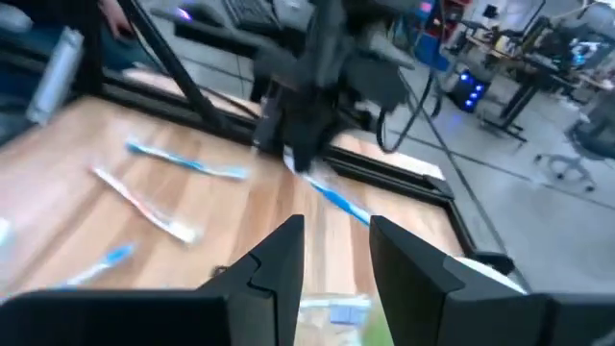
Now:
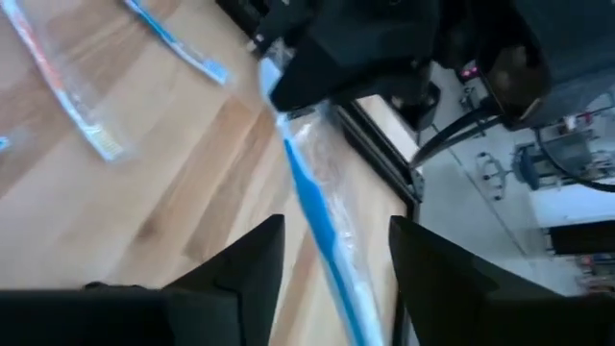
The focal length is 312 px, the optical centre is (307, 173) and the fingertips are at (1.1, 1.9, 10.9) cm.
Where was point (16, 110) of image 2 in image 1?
[131, 232]
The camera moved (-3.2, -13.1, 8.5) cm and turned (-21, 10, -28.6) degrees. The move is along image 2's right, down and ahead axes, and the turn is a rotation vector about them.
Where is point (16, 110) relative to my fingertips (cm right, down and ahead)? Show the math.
Same point in image 1: (131, 232)
Lens distortion: small
With the camera's turn undone = (131, 232) rotated by (21, -10, 28.6) degrees = (62, -4)
Shift in y = -4 - 110 = -114 px
Pixels from centre = -4 - 173 = -177 px
Depth = (focal length * move down - pixels from centre * move ahead) / shift = (312 * (-13.1) - (-177) * 8.5) / (-114) = (-4087.2 - (-1504.5)) / (-114) = -2582.7 / (-114) = 22.7 cm
Right of the camera ≈ -21.4 cm
Down from the camera ≈ -4.7 cm
Offset = (right, down, depth) - fingertips = (-21.4, -4.7, 22.7) - (1.1, 1.9, 10.9) = (-22.5, -6.6, 11.8) cm
Between the fingers? no
